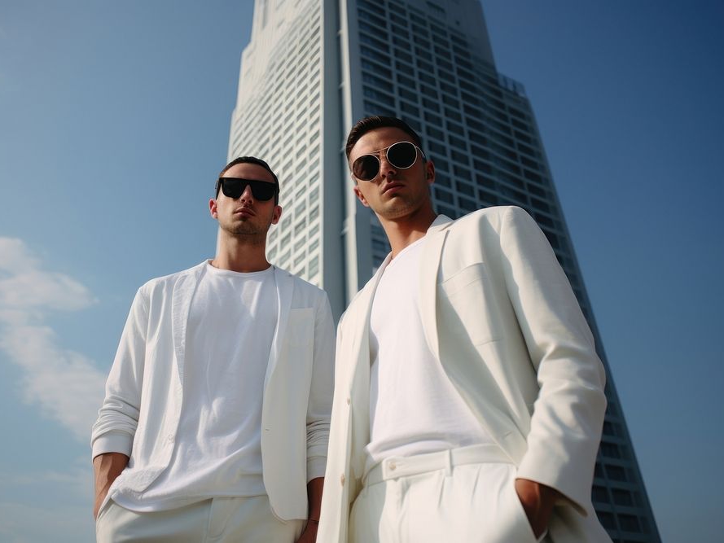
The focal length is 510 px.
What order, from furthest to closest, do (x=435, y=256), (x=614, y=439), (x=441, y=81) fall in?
(x=441, y=81)
(x=614, y=439)
(x=435, y=256)

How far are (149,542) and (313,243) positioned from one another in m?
36.9

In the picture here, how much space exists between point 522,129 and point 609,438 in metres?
34.0

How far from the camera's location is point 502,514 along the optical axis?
4.80ft

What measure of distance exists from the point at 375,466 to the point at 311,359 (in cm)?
105

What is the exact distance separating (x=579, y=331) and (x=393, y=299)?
36.2 inches

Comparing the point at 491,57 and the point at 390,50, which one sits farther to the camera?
the point at 491,57

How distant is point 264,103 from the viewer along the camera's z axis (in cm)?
5384

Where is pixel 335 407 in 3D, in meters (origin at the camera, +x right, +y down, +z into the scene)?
(-0.13, 0.65, 2.45)

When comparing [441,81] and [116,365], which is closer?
[116,365]

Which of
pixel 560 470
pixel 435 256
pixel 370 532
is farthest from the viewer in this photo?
pixel 435 256

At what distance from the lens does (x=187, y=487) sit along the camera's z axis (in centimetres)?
232

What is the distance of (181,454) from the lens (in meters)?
2.46

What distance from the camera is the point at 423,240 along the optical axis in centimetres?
251

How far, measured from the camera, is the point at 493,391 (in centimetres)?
182

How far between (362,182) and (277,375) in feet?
3.88

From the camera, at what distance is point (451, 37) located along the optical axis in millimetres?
58076

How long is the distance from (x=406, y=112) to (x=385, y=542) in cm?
4832

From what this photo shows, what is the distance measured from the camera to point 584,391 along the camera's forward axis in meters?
1.61

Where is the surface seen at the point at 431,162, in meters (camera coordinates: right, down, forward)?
(0.42, -0.66, 3.12)

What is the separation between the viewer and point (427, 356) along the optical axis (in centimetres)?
209

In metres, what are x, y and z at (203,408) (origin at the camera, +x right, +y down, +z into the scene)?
(-0.83, 0.71, 2.64)

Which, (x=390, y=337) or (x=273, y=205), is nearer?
(x=390, y=337)
